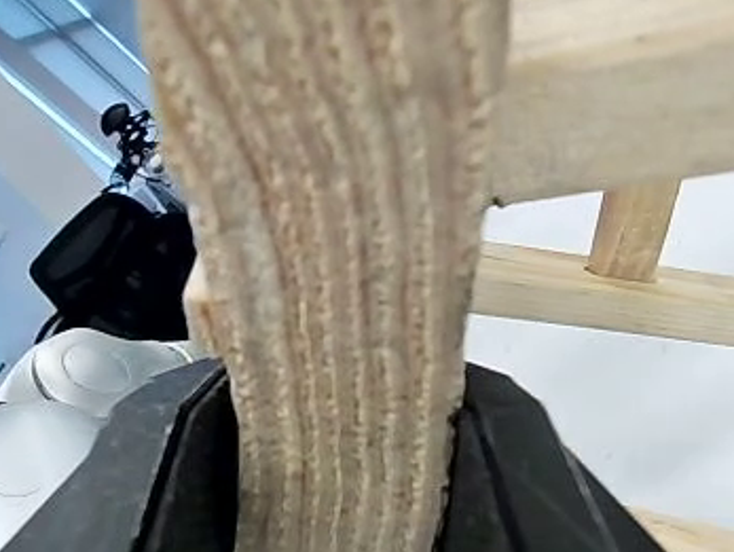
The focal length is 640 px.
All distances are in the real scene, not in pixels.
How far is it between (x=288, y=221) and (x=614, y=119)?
3.6cm

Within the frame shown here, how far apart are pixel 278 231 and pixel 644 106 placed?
0.132 feet

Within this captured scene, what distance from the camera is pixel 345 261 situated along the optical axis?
0.069m

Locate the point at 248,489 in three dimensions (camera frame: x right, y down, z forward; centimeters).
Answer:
(-1.5, 2.7, 7.9)

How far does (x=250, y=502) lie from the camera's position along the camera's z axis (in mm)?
79

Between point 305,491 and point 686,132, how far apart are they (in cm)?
5.9

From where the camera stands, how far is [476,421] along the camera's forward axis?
71 millimetres

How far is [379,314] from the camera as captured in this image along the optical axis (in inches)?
2.75

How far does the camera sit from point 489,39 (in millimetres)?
65

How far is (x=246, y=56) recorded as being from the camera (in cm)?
6.5

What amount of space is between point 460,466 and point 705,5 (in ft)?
0.180

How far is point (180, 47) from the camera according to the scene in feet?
0.215

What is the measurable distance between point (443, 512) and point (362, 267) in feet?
0.107

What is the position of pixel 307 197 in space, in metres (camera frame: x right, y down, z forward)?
(-0.006, -0.008, 0.068)

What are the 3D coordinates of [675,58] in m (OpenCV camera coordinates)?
(0.031, -0.022, 0.069)

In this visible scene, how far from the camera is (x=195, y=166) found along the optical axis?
0.068 meters

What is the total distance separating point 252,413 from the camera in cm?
7.5
